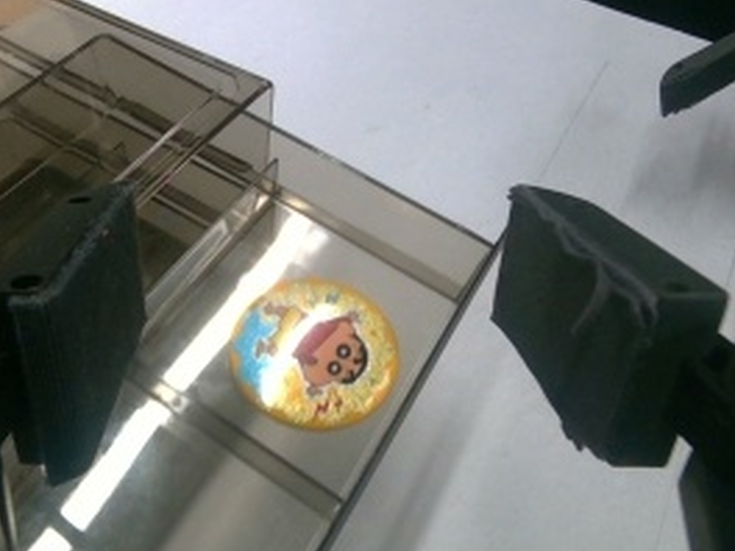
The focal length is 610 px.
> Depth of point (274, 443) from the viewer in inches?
8.5 in.
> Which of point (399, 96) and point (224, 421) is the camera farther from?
Point (399, 96).
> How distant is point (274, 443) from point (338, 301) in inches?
3.0 in.
